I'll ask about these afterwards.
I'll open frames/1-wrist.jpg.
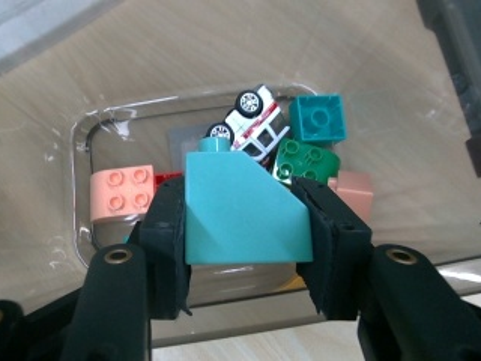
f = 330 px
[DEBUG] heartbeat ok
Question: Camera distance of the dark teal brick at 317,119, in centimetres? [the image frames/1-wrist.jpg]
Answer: 22.5 centimetres

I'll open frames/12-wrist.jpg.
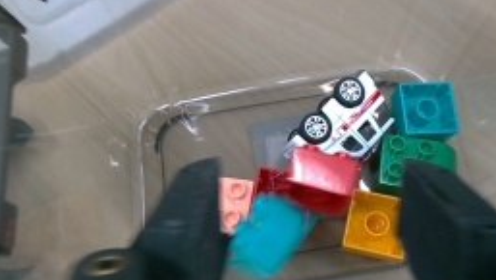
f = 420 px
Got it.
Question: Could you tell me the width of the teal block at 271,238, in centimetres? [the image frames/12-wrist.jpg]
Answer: 3.1 centimetres

